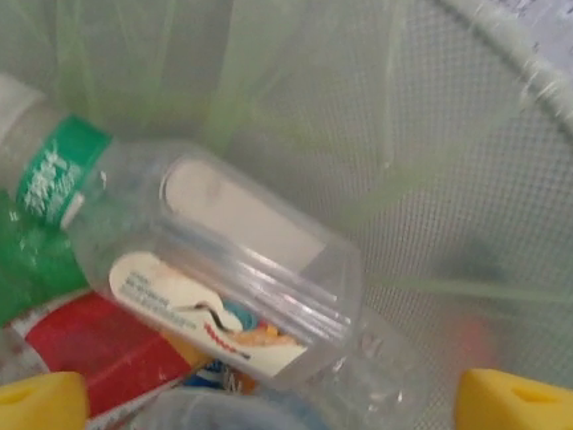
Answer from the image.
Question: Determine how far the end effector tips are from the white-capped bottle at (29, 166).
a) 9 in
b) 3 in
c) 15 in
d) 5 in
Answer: d) 5 in

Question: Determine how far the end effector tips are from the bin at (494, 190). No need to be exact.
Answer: 5 in

